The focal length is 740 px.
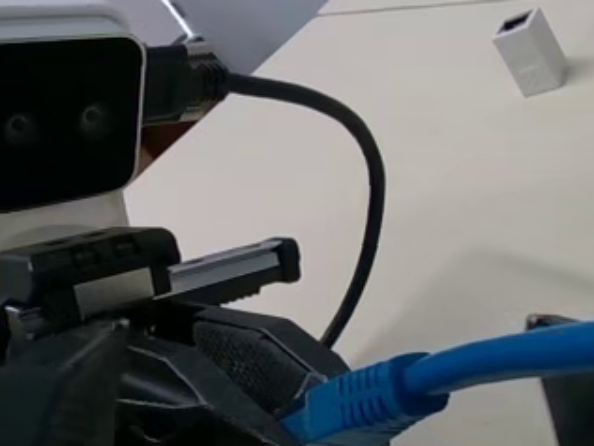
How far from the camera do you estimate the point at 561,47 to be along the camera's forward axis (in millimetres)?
362

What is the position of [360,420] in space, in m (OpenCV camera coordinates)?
(0.008, 0.026, 0.097)

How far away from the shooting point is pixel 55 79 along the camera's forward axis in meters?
0.157

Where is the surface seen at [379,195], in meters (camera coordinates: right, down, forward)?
(0.028, -0.009, 0.260)

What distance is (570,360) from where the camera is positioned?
0.073 metres

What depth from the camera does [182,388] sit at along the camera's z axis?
12.1cm

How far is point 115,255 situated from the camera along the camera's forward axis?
16.9 cm

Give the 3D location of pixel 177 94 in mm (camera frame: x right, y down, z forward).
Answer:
(-32, -33, 195)

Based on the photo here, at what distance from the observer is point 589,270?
0.244 metres

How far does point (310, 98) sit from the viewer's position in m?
0.222

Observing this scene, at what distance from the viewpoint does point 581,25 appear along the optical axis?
366 mm

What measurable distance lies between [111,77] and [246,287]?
82mm

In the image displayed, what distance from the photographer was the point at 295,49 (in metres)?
0.633

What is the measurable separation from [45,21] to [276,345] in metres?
0.085
